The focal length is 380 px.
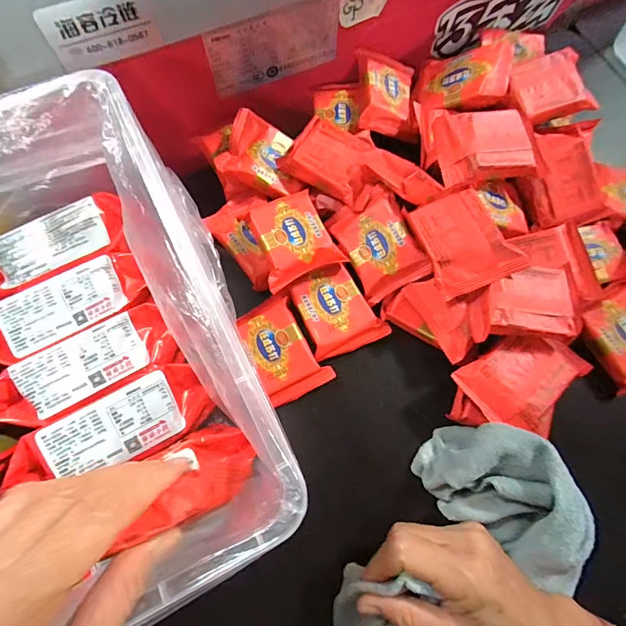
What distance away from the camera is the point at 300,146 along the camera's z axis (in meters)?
0.348

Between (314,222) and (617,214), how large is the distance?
0.275 meters

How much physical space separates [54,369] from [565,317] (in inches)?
14.74

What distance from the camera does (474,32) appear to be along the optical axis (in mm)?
423

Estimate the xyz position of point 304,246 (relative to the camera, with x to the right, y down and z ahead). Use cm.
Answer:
(-0.7, -5.6, 32.1)

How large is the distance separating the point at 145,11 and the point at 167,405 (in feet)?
0.901

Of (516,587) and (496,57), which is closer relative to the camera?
(516,587)

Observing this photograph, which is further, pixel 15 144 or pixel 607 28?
pixel 607 28

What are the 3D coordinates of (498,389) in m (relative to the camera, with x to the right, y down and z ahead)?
(0.141, 0.058, 0.290)

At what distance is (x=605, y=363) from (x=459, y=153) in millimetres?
220

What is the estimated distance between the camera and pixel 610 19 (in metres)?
0.400

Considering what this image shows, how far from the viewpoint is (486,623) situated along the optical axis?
0.726ft

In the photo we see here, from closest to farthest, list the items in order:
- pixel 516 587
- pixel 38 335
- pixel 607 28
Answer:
pixel 516 587, pixel 38 335, pixel 607 28

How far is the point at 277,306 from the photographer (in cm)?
32.8

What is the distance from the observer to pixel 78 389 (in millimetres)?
265

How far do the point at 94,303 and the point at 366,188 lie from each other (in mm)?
241

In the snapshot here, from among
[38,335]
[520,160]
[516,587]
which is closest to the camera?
[516,587]

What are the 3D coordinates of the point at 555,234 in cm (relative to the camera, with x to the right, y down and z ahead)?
(20.7, -6.8, 32.6)

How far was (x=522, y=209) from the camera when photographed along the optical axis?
0.353 m

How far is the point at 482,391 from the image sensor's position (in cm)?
29.1

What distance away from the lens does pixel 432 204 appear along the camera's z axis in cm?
31.2

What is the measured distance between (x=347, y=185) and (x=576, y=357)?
0.774 feet

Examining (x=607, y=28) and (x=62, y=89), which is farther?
(x=607, y=28)
